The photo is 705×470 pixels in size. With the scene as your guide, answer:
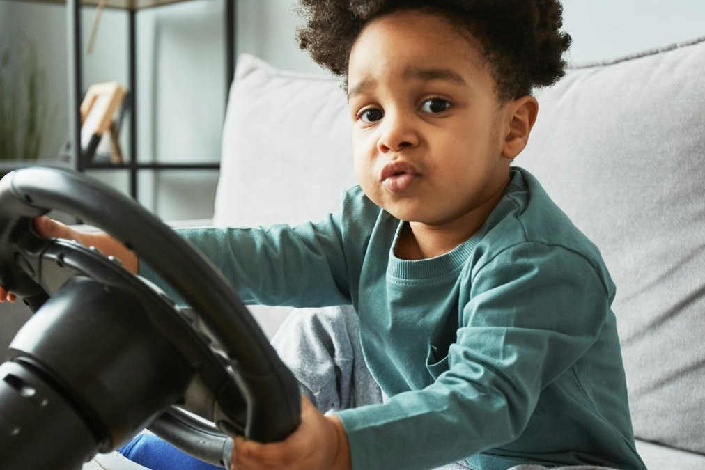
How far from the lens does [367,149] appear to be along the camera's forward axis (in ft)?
3.20

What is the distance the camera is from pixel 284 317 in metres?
1.61

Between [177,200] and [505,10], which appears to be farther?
[177,200]

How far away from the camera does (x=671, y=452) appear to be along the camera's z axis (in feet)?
4.05

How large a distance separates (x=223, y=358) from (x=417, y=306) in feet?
1.49

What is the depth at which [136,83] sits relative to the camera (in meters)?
2.74

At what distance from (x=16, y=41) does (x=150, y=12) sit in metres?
0.52

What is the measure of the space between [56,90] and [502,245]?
2273mm

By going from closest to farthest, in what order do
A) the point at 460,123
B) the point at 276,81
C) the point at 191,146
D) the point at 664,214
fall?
the point at 460,123 → the point at 664,214 → the point at 276,81 → the point at 191,146

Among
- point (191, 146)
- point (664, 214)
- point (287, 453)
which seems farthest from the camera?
point (191, 146)

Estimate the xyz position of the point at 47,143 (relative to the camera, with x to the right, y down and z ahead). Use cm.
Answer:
(-91, -27, 288)

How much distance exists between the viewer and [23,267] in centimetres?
72

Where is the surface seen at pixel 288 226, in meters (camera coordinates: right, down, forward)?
(-0.08, -0.01, 1.15)

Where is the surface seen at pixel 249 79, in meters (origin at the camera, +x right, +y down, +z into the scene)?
(-0.20, -0.30, 1.85)

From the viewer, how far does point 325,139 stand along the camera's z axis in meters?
1.61

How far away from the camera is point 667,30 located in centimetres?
169

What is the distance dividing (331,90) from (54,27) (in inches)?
59.7

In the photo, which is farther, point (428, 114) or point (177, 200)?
point (177, 200)

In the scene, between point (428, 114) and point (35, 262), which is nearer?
point (35, 262)

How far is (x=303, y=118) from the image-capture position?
1673 mm

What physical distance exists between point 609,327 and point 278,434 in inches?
21.2

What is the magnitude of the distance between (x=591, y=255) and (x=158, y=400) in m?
0.49

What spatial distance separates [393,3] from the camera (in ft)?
3.20
